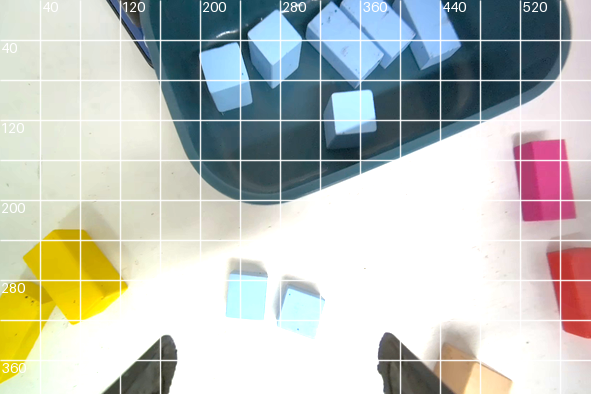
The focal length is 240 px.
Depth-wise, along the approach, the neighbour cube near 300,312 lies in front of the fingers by six centimetres.
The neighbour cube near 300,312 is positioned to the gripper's right.
